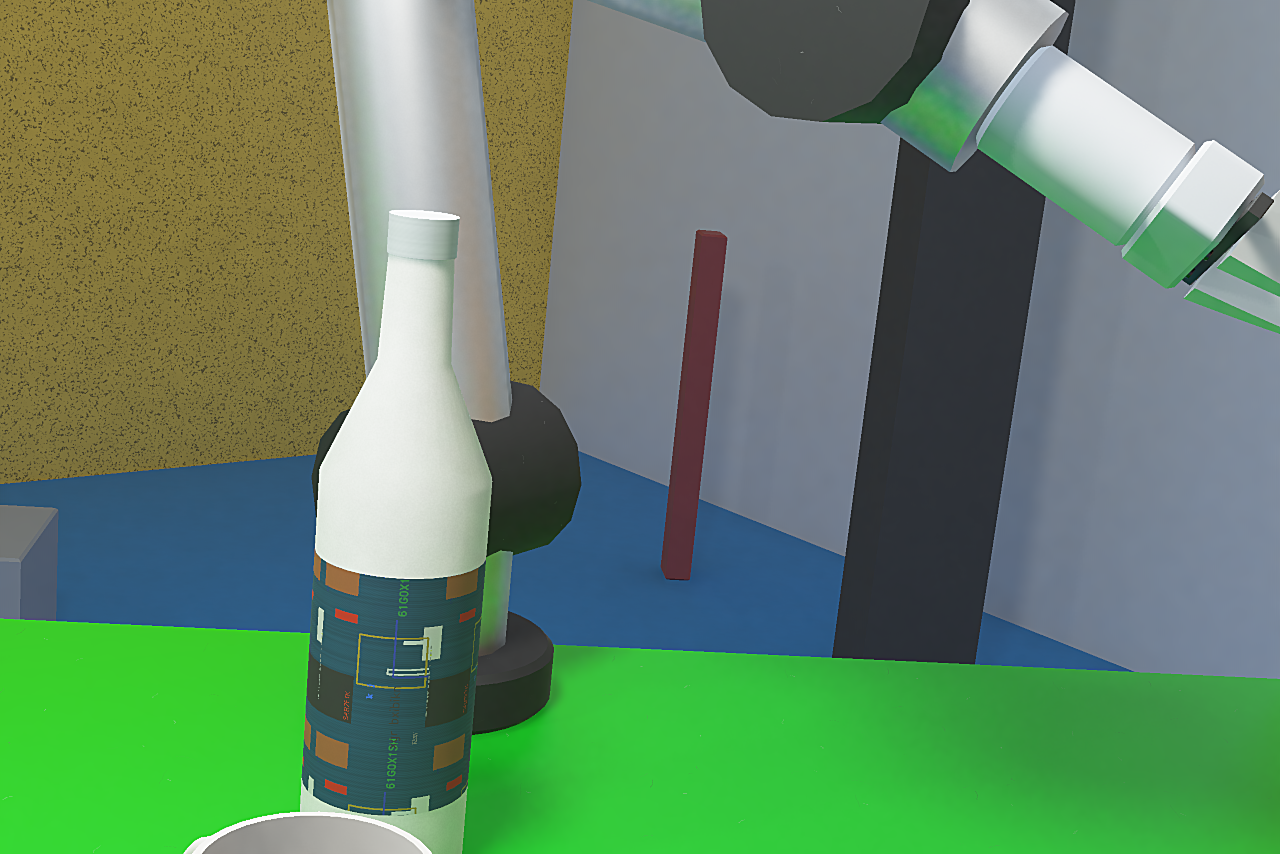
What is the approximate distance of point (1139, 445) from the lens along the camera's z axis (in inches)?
120.59

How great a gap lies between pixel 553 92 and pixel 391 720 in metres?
3.622

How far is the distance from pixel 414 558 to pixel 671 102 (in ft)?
10.946

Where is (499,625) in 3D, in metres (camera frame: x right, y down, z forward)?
(-0.080, 0.113, 0.967)

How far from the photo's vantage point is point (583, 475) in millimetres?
4082

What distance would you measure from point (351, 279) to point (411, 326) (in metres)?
3.323

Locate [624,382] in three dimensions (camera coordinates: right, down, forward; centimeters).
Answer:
(-3.8, -10.9, 415.7)

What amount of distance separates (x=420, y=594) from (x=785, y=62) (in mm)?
270

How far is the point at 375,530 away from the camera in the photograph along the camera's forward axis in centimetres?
71.7

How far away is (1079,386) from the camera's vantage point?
315.1 cm

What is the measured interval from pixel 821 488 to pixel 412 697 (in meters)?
2.980

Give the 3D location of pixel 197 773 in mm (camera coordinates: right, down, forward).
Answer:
(-224, 176, 858)

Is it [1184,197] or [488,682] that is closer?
[1184,197]

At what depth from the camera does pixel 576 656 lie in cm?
107.0

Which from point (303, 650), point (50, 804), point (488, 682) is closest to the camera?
point (50, 804)

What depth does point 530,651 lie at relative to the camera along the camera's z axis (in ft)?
3.193

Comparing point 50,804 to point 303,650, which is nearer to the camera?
point 50,804

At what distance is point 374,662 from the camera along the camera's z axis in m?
0.730

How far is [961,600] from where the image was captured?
2771 mm

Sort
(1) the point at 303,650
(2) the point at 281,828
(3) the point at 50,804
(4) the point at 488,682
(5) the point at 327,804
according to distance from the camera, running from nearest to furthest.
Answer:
(2) the point at 281,828 → (5) the point at 327,804 → (3) the point at 50,804 → (4) the point at 488,682 → (1) the point at 303,650

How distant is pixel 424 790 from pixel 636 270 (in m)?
3.385

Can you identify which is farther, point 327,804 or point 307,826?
point 327,804

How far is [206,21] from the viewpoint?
359.9cm
